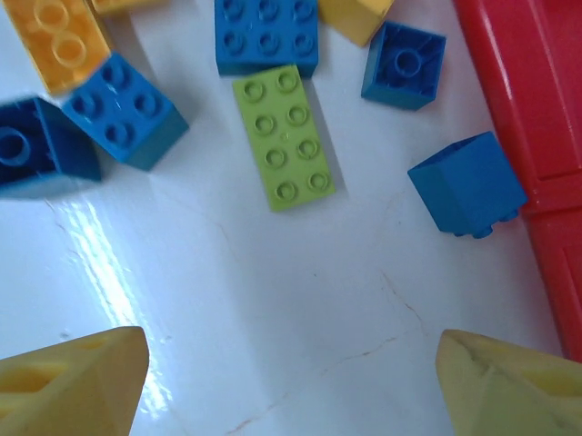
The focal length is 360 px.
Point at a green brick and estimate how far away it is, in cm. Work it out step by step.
Location: (274, 104)
Endpoints: (263, 71), (304, 202)
Span in the image = √((304 − 263)² + (202 − 71)²) = 137 px
Real span ≈ 6.4 cm
Depth = focal length × real span / span in the image = 360 × 6.4 / 137 = 16.8 cm
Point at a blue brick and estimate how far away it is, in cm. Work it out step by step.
Location: (261, 34)
Endpoints: (215, 39), (317, 39)
Span in the image = 317 − 215 = 102 px
Real span ≈ 4.7 cm
Depth = focal length × real span / span in the image = 360 × 4.7 / 102 = 16.6 cm
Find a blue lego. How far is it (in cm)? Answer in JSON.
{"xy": [467, 185], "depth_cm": 16.6}
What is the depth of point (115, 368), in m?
0.078
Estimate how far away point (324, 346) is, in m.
0.189
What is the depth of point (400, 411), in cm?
19.5
